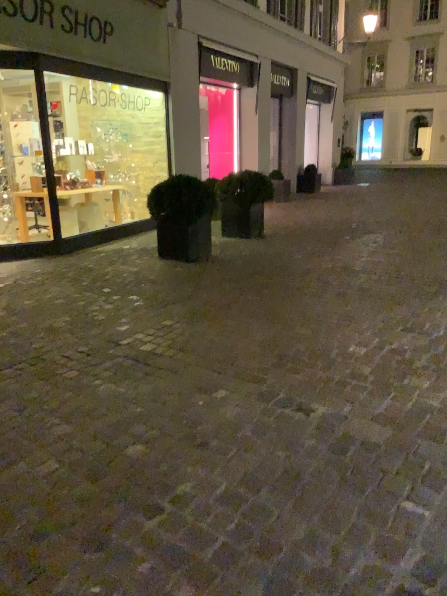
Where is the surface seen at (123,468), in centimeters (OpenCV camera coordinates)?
(-43, 77, 217)

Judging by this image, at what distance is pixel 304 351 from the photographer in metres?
3.36

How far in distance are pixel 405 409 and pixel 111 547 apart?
1.63 m

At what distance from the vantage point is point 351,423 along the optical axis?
2.49m

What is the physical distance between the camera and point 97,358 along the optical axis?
132 inches

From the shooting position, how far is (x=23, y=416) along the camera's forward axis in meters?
2.64

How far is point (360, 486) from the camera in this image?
2.04 meters

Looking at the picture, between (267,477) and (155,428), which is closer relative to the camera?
(267,477)

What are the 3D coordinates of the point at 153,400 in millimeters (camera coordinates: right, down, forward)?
(-386, 611, 2770)

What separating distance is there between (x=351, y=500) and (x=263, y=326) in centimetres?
199

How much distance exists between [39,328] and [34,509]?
7.27ft

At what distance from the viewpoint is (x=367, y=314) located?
4039 millimetres

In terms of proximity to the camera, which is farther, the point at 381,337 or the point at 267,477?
the point at 381,337

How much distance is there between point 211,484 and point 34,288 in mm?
3564

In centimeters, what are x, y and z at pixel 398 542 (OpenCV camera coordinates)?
(62, 88, 174)

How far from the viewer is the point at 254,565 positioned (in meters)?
1.65

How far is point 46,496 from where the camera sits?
6.59ft

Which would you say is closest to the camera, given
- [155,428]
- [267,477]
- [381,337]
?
[267,477]

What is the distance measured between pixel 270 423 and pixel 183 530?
82 centimetres

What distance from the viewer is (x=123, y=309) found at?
171 inches

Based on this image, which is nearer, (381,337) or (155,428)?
(155,428)

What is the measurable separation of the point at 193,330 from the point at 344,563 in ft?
7.64

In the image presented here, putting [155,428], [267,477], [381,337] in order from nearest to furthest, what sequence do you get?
[267,477] → [155,428] → [381,337]
